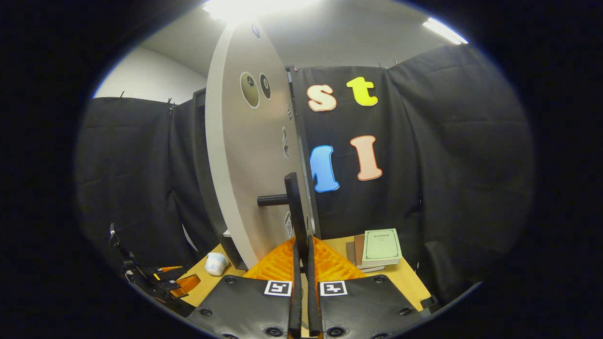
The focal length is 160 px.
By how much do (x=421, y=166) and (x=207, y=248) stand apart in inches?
60.80

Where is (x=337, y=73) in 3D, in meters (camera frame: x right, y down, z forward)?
(0.255, -0.793, 0.880)

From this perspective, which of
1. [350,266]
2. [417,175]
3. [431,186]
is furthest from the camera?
[417,175]

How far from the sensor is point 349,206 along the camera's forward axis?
34.51 inches

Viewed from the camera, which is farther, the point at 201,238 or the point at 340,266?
the point at 201,238

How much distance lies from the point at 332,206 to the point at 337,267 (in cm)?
83.8

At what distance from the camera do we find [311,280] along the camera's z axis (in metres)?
0.07

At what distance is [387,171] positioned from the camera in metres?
0.85

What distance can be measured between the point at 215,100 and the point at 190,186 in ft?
3.13

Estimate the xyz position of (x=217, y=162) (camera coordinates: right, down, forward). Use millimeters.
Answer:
(-53, -6, 87)

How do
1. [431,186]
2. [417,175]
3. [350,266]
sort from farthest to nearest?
[417,175], [431,186], [350,266]

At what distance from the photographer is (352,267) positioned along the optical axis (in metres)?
0.07

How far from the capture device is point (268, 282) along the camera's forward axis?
0.06m

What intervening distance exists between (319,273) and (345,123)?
93.0cm

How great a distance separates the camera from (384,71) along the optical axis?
2.775ft

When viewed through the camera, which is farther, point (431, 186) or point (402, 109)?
point (402, 109)

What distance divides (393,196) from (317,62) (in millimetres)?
1231

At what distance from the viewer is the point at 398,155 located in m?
0.82

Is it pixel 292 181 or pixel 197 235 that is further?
pixel 197 235

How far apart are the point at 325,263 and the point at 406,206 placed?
0.98 meters

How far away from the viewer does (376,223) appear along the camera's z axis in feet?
2.82

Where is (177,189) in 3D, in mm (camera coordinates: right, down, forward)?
(-828, 140, 765)

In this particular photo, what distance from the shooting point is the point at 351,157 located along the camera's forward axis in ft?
2.86
